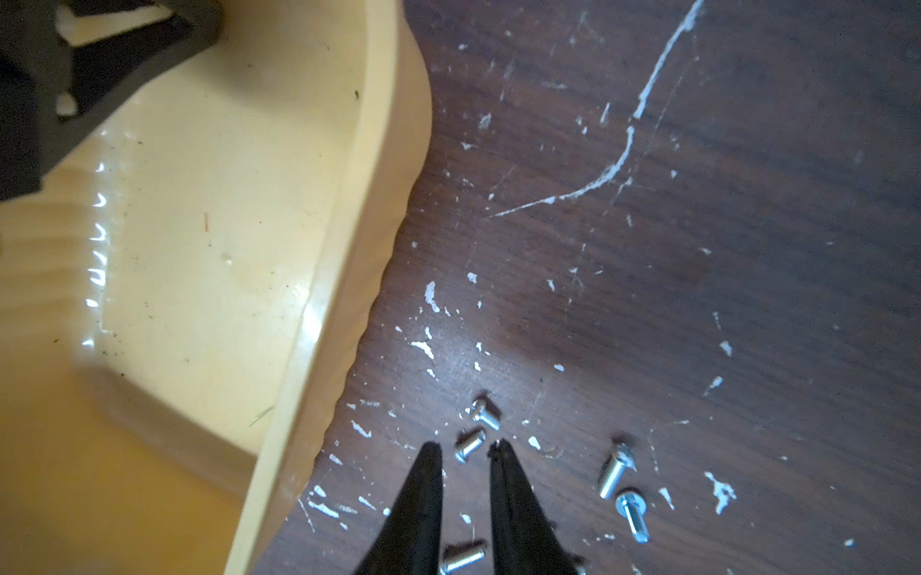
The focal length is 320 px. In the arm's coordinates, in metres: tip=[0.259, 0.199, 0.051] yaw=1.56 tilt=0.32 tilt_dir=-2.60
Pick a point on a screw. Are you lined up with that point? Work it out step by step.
Screw: at (631, 504)
Where the gripper would land: (480, 387)
Error right in the image ~ 0.064 m
Error up in the image ~ -0.041 m
Image right, in the arm's axes = (cos(yaw), sin(yaw)) = (cos(1.56), sin(1.56)) = (0.011, 1.000)
Image up, in the arm's axes = (-sin(yaw), cos(yaw)) = (-1.000, 0.011)
Move = error right * image right + error up * image up = 0.064 * (0.011, 1.000) + (-0.041) * (-1.000, 0.011) = (0.042, 0.064) m
Goal = tip + move = (0.259, 0.199) + (0.042, 0.064) = (0.301, 0.263) m
Length of the move = sqrt(0.042**2 + 0.064**2) = 0.077 m
Lined up (within 0.02 m)? 0.077 >= 0.02, so no
